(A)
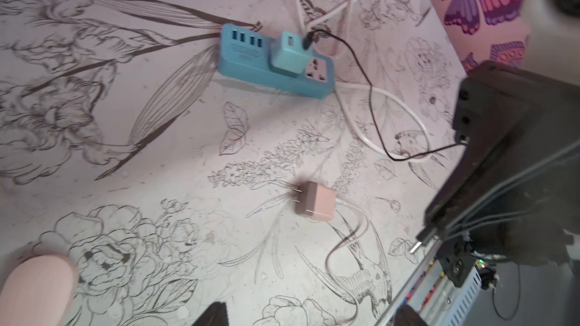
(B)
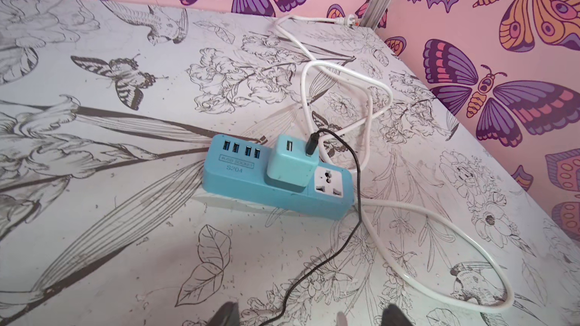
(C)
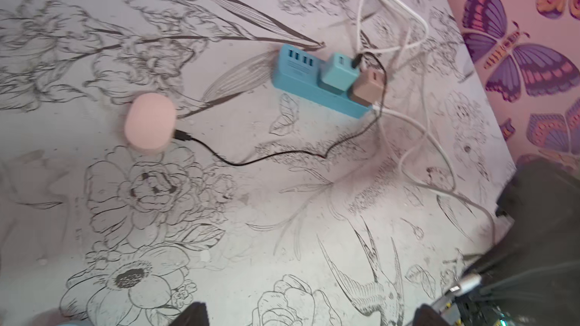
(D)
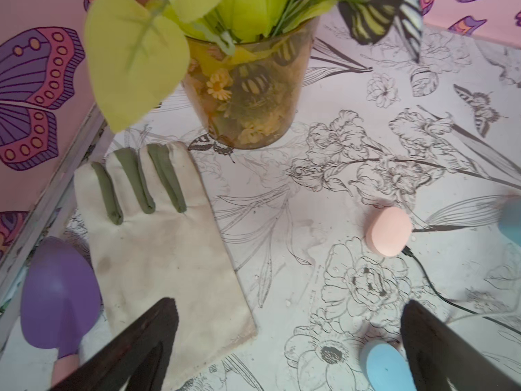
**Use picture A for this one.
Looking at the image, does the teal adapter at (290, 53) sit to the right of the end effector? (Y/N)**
N

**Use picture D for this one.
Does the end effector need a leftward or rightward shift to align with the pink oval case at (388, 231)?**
right

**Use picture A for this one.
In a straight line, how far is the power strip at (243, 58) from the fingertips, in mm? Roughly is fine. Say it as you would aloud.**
two hundred ninety-three millimetres

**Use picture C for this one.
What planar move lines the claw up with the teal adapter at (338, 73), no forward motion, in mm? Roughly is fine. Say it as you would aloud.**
right: thirty-five millimetres; up: forty-seven millimetres

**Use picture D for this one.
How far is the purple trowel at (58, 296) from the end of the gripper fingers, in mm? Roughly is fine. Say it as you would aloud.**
two hundred seventy-seven millimetres

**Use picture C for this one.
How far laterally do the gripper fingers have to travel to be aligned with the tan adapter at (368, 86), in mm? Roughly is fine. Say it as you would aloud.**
right: seventy-seven millimetres

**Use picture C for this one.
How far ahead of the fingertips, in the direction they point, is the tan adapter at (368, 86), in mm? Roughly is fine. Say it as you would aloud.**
three hundred four millimetres

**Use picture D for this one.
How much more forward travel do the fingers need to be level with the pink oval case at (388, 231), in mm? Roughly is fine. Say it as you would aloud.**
one hundred fifty-three millimetres

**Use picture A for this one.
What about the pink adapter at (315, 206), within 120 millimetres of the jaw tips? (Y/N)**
N

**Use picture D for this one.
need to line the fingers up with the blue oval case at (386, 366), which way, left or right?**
right

